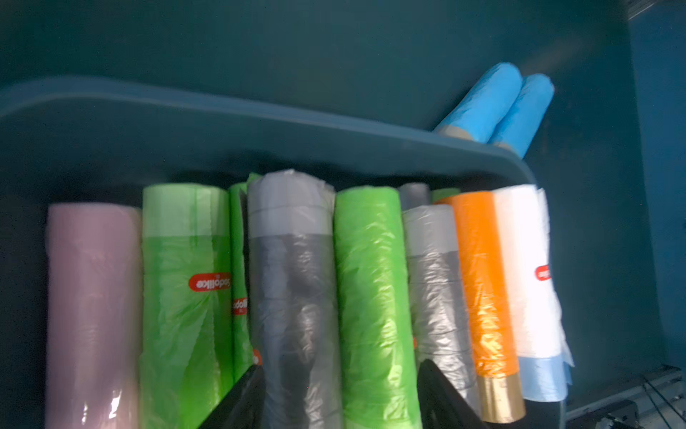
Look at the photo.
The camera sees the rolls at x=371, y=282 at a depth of 12.5cm.
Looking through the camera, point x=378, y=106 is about 23.8cm away.
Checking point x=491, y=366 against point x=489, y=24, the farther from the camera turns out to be point x=489, y=24.
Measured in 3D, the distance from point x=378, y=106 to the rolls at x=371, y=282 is 18.1cm.
